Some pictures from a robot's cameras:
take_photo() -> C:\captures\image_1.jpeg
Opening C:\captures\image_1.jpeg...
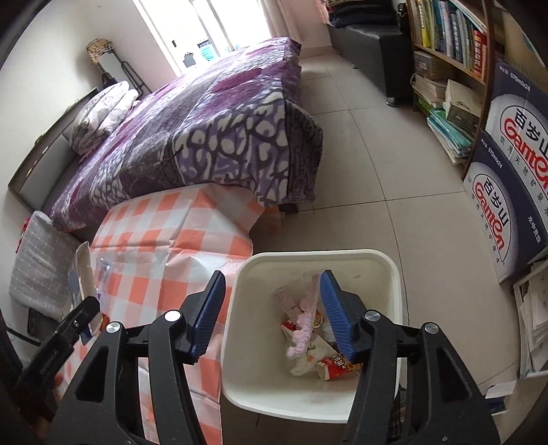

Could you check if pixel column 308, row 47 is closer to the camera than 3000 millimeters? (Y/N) Y.
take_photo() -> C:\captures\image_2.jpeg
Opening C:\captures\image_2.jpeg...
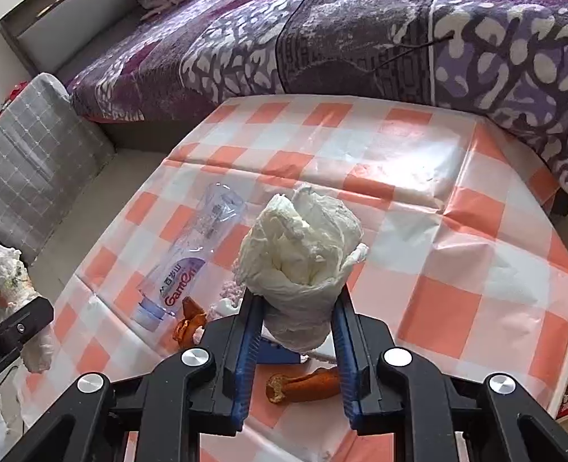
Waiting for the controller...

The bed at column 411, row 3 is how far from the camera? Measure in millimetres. ~398 millimeters.
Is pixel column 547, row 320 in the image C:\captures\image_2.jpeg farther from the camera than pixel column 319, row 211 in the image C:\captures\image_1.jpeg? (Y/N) N.
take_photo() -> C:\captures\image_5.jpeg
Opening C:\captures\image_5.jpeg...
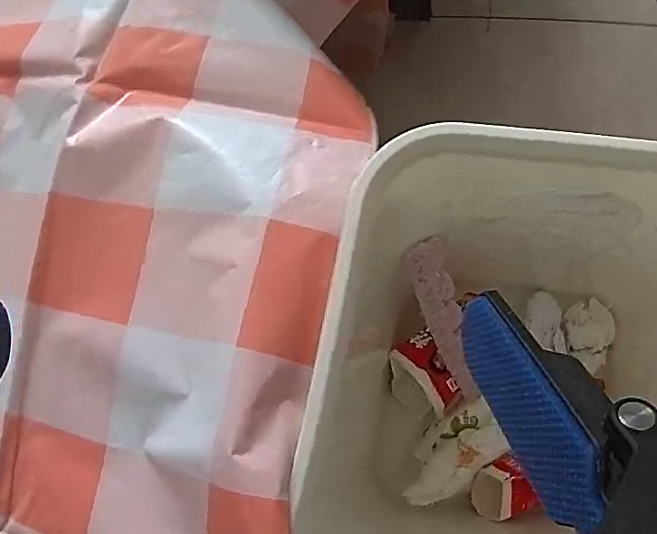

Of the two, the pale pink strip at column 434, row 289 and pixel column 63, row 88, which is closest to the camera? Pixel column 63, row 88.
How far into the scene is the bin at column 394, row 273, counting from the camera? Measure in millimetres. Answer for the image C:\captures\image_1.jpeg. ~230 millimeters.
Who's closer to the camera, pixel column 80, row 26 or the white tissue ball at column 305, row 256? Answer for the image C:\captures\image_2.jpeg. The white tissue ball at column 305, row 256.
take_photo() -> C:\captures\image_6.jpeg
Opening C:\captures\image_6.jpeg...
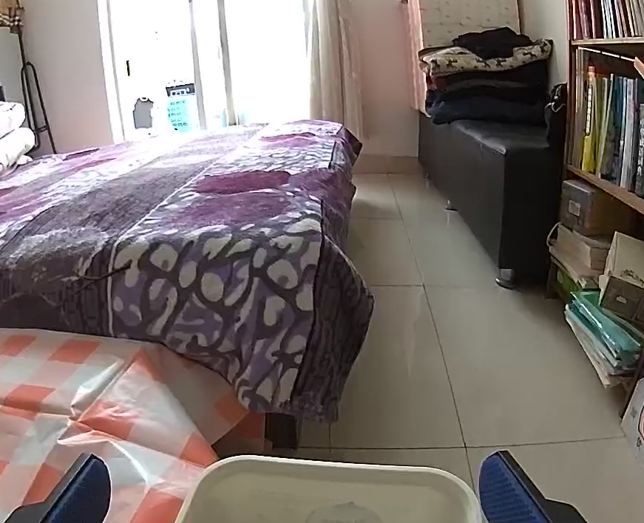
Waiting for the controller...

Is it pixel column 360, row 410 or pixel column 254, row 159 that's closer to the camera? Pixel column 360, row 410.
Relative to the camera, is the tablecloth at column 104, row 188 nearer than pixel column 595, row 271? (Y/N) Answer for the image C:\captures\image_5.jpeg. Y.
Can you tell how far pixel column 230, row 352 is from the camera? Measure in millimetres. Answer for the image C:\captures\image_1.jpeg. ~247 millimeters.
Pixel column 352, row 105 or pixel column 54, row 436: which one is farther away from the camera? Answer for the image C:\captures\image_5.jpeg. Pixel column 352, row 105.
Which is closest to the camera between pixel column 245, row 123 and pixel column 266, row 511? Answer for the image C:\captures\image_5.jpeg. Pixel column 266, row 511.
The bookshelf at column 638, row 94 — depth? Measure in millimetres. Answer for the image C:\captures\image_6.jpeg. ~712 millimeters.
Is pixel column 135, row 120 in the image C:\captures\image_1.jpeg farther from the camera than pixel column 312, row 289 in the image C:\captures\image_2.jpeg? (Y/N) Y.
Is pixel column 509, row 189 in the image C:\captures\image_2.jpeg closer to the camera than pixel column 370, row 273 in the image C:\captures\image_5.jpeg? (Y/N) N.
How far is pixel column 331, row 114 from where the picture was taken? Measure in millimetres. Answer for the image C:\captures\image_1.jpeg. ~927 millimeters.
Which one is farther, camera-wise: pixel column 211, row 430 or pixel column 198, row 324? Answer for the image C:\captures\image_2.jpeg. Pixel column 198, row 324.
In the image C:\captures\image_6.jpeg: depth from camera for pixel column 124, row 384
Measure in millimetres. ~455 millimeters.
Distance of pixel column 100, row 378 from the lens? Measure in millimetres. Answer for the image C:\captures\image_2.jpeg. ~66 millimeters.
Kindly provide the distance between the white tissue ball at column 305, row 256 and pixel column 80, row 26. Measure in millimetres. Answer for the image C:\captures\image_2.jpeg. ~1981 millimeters.
